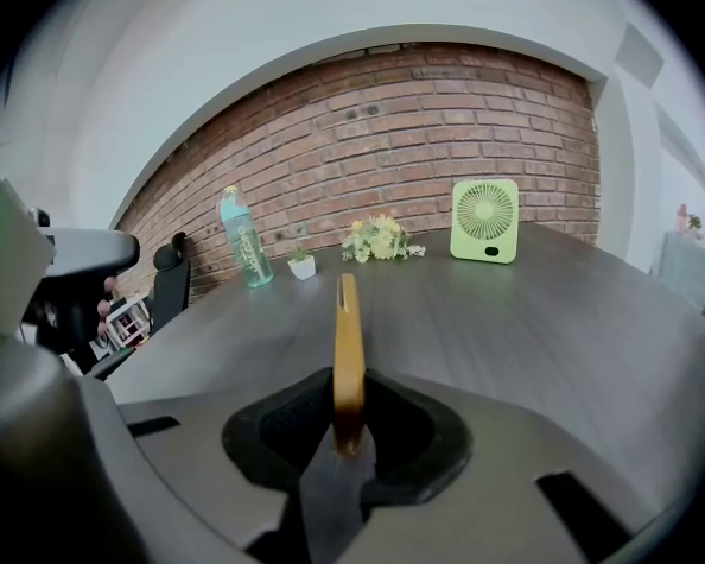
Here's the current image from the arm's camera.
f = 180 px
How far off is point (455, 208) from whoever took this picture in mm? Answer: 337
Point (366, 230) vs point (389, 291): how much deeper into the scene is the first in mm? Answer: 154
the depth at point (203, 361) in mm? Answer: 219
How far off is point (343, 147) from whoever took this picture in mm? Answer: 526
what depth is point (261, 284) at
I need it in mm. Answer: 467
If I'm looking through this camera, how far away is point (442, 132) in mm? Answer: 452
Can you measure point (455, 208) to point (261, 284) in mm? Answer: 516
